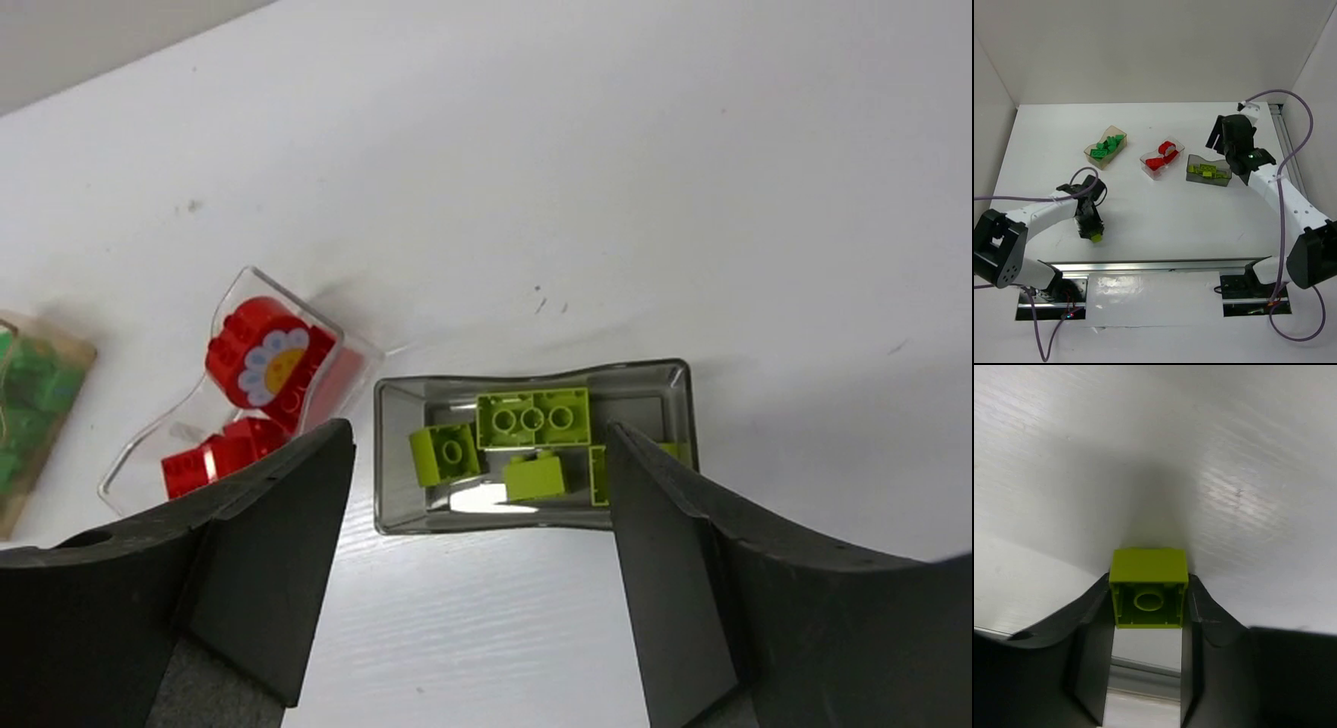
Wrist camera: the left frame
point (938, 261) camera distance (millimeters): 324
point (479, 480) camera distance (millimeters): 357
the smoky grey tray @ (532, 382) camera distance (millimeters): 344
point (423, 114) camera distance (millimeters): 410
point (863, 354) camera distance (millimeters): 325
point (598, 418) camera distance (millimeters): 347
